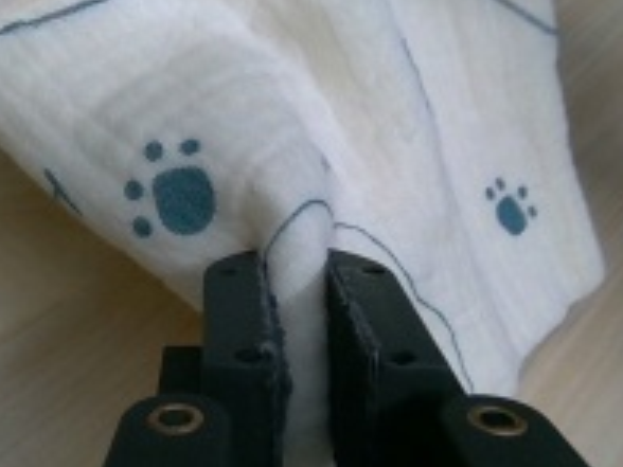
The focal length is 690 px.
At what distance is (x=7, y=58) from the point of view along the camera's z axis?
0.097 m

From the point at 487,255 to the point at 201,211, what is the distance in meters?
0.095

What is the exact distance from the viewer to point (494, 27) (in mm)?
173

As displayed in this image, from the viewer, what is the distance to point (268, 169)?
9.7 centimetres

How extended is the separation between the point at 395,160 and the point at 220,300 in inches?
1.77

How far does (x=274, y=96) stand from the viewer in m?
0.103

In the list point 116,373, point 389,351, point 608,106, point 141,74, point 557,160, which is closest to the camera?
point 389,351

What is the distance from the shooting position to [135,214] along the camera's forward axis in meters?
0.095

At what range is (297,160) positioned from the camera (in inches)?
3.92

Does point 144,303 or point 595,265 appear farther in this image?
point 595,265

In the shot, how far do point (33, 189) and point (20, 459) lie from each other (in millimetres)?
64

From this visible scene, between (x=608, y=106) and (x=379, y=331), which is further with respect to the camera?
(x=608, y=106)

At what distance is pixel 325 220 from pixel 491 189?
87mm

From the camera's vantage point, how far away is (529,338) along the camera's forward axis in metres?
0.184

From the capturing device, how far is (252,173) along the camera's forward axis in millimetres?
97

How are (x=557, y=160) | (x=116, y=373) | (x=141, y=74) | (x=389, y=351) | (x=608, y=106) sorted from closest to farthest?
(x=389, y=351) → (x=141, y=74) → (x=116, y=373) → (x=557, y=160) → (x=608, y=106)

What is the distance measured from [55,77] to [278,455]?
61 mm

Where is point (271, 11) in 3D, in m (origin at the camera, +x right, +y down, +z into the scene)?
(-0.007, -0.038, 0.119)

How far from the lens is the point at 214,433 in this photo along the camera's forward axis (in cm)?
6.5

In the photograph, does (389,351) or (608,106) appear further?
(608,106)

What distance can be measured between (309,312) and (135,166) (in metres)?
0.032

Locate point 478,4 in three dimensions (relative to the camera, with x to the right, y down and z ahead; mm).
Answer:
(38, -54, 170)

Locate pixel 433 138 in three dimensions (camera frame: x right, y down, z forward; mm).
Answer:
(21, -17, 128)
